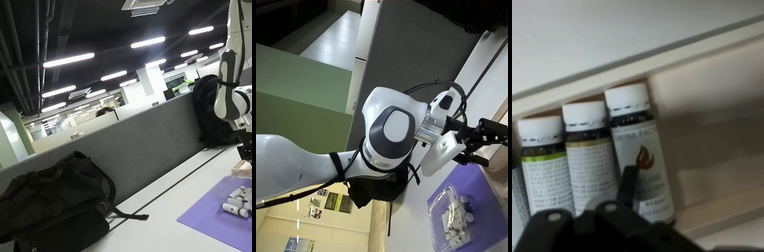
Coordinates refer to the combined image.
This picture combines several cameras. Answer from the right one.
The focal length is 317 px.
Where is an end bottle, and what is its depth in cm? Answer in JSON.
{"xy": [643, 146], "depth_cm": 16.7}
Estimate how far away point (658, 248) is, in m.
0.087
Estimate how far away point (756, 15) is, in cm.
17.4
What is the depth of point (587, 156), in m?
0.169
